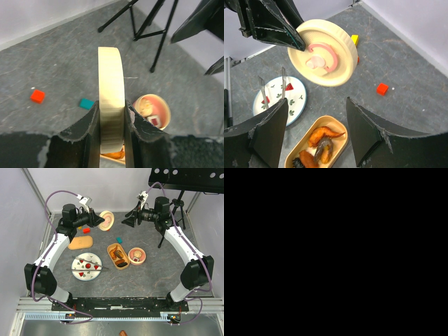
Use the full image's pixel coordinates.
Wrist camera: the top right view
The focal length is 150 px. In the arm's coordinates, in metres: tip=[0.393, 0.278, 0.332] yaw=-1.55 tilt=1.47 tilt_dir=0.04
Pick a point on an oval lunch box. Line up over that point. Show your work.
Oval lunch box: pixel (335, 121)
Going straight down, the gripper lands at: (342, 151)
Offset right in the picture ≈ -0.010 m
Offset up in the picture ≈ 0.077 m
Picture right, in the arm's axes = (cos(yaw), sin(yaw)) = (cos(-1.55), sin(-1.55)) = (0.021, -1.000)
Picture up, in the arm's axes = (-sin(yaw), cos(yaw)) = (1.000, 0.021)
Move = offset right × picture right + offset up × picture up = -0.010 × (0.021, -1.000) + 0.077 × (1.000, 0.021) = (0.077, 0.012) m
Goal = tip + move = (0.393, 0.278) + (0.077, 0.012) = (0.470, 0.290) m
Distance to move = √(0.077² + 0.012²) = 0.078 m
Lined up before the move (within 0.02 m)? 0.078 ≥ 0.02, so no
